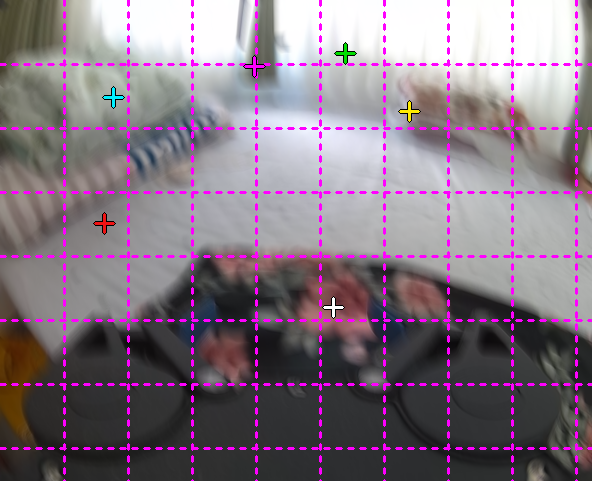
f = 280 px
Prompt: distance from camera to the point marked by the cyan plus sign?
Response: 40.7 cm

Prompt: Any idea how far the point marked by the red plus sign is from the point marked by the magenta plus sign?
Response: 144.7 cm

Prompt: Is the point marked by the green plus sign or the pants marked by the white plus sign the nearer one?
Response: the pants marked by the white plus sign

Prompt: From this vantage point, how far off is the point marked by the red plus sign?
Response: 41.2 cm

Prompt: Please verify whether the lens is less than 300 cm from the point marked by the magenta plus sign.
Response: yes

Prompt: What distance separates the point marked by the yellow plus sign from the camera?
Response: 109.5 cm

